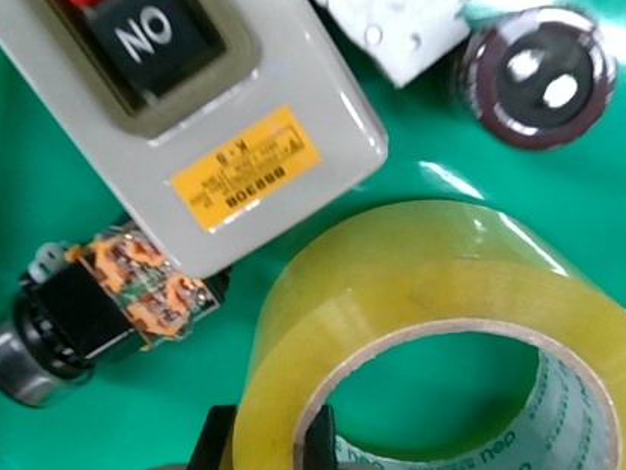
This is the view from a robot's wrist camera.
From where this photo was taken, how far away is the surface at (341, 424), in cm? Round it. Reply in plain English.
Depth: 20 cm.

Between the surface at (566, 415) and the tape near (462, 378), which is at greater depth? Reply in plain English. Answer "unknown" if you can't see it.
I think the tape near (462, 378).

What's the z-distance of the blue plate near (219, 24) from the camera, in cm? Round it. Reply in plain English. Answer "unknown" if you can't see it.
unknown

Locate a beige switch box and estimate the distance from the camera (cm). Answer "unknown" if you can't see it.
(147, 48), 11 cm

Determine whether the surface at (254, 234) is positioned farther from the camera than the surface at (112, 455). Reply YES or NO.
NO

